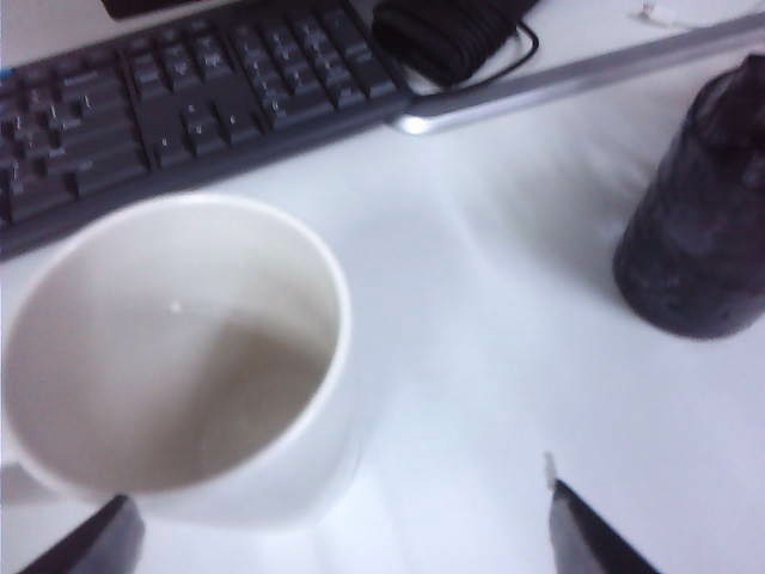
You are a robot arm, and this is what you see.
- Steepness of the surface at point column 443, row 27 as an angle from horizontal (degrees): 16°
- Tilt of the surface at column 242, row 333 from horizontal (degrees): 85°
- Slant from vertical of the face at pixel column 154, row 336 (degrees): 5°
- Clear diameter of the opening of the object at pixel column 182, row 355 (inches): 3.1 in
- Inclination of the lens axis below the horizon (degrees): 60°
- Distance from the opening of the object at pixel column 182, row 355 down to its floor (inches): 4.5 in
